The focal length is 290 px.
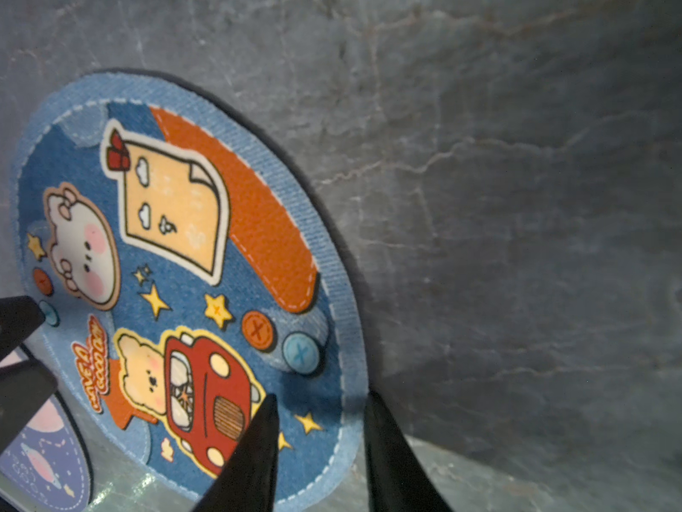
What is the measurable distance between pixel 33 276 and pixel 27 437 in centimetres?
15.0

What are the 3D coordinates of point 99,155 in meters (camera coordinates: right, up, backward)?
(-0.086, 0.033, -0.093)

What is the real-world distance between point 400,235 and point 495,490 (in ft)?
0.26

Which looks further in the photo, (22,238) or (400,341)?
(22,238)

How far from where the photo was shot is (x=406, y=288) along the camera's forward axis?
80 millimetres

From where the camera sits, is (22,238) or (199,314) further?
(22,238)

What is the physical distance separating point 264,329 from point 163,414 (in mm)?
77

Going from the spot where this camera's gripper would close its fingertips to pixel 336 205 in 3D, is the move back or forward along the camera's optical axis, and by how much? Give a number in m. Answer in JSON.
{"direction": "back", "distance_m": 0.018}

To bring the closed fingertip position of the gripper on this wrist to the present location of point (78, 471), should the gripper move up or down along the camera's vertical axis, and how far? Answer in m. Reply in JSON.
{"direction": "down", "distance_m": 0.083}

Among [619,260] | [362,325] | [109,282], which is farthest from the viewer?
[109,282]

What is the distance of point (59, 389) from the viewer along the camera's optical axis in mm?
156

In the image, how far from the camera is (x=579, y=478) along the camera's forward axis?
0.270 ft

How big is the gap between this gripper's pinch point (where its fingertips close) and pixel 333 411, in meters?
0.005

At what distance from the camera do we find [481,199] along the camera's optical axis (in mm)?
69

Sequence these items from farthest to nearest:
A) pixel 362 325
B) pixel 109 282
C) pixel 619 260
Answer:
pixel 109 282, pixel 362 325, pixel 619 260

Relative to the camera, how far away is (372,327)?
86 millimetres

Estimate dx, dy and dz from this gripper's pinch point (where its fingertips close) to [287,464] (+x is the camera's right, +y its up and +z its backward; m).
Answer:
(-0.013, -0.025, -0.014)

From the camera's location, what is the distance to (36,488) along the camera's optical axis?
0.688 ft

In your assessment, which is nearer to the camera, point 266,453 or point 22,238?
point 266,453

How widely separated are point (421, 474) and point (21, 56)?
0.580 feet

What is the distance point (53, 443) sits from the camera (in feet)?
0.58

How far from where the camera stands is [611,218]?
0.06 m

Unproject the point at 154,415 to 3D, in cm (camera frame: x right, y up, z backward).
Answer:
(-8.7, -6.9, -12.7)

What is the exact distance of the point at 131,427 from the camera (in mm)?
136

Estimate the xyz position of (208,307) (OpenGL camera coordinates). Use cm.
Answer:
(-4.7, -1.7, -9.7)

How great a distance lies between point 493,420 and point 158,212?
11.9cm
